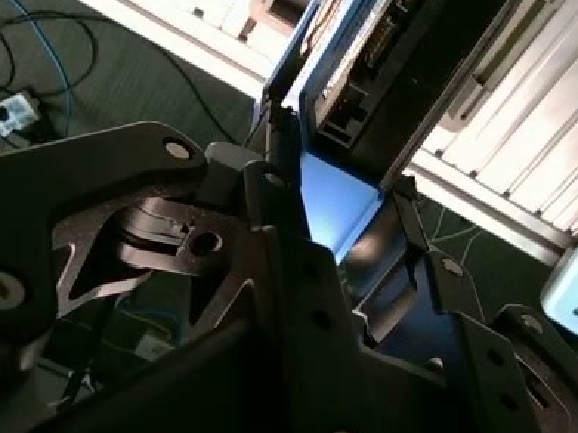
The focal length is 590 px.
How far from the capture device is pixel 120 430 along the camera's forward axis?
6.2cm

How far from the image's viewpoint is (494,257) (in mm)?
1600

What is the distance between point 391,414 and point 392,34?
87 mm

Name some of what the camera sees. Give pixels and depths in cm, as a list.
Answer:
- blue bracket (337, 198): 13.6 cm

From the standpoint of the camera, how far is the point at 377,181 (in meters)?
0.141

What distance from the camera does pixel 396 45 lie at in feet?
0.438

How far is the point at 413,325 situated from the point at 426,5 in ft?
0.234

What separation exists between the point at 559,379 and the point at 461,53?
0.239ft

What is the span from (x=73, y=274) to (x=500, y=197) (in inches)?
19.84

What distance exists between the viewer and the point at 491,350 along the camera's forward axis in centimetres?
9.6

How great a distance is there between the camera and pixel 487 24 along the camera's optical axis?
0.132 metres

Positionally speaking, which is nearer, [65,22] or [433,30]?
[433,30]

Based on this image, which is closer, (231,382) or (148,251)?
(231,382)

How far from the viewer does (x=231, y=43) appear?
1.562 feet

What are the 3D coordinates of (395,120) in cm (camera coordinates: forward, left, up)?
(13.7, -2.5, 2.3)

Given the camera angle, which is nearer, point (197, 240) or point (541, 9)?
point (197, 240)

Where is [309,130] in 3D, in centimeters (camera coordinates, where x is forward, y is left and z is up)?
(14.1, -0.5, 2.1)

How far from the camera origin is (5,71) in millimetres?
1337
